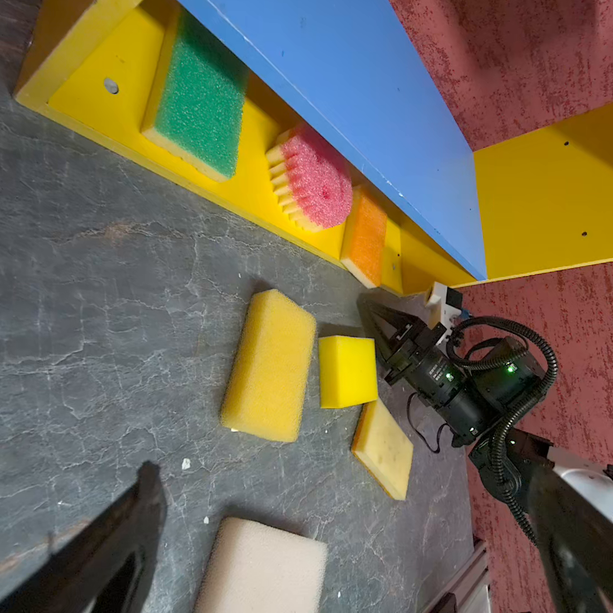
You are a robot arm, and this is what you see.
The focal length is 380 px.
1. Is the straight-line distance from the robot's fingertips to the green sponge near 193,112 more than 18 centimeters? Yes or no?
Yes.
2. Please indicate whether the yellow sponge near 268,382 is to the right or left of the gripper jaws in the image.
Left.
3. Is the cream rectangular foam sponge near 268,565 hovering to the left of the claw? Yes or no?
Yes.
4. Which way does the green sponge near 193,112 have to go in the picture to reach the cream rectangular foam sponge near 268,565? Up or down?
Down.
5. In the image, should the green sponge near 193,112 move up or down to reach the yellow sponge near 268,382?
Down.
